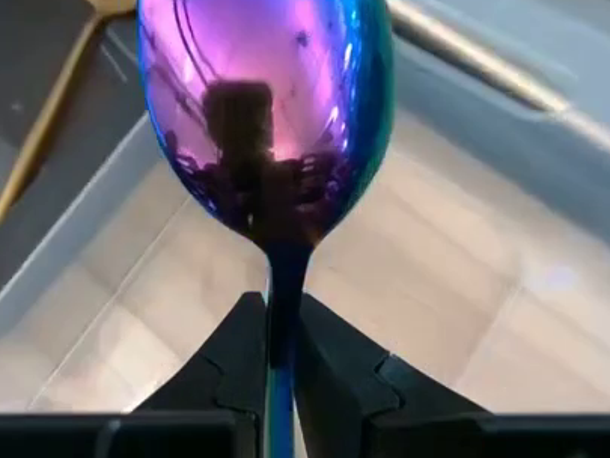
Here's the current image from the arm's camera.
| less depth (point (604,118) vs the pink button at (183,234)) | no pink button in this image |
| rainbow spoon pixel | (256,91) |
| more distant of point (176,151) / point (211,418) | point (176,151) |
